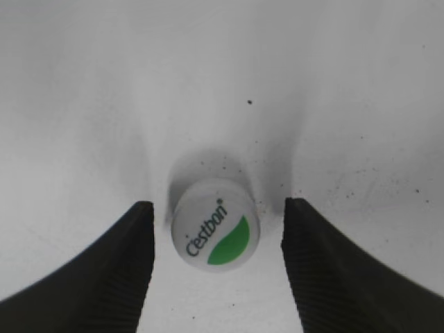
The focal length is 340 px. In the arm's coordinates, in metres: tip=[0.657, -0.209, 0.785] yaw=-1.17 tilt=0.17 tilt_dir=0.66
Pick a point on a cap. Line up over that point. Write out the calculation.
Cap: at (217, 233)
Where the gripper would land: (220, 225)
Gap right in the image ≈ -0.001 m
Gap up in the image ≈ 0.002 m
Image right, in the arm's axes = (cos(yaw), sin(yaw)) = (cos(-1.17), sin(-1.17)) = (0.390, -0.921)
Image up, in the arm's axes = (-sin(yaw), cos(yaw)) = (0.921, 0.390)
Move = gap right × image right + gap up × image up = -0.001 × (0.390, -0.921) + 0.002 × (0.921, 0.390) = (0.001, 0.002) m
Goal = tip + move = (0.657, -0.209) + (0.001, 0.002) = (0.658, -0.207) m
Distance to move = √(0.001² + 0.002²) = 0.002 m
Lined up already (within 0.02 m)? 0.002 < 0.02, so yes
